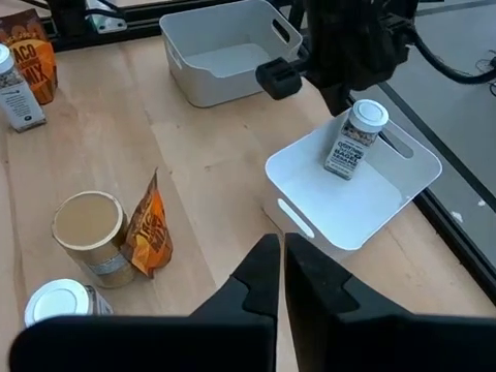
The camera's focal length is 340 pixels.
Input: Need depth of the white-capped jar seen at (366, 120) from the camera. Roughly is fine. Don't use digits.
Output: three hundred ninety millimetres
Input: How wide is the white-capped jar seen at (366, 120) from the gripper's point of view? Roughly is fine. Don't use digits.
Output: forty-two millimetres
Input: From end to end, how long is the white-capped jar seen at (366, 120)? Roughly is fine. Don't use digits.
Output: one hundred eleven millimetres
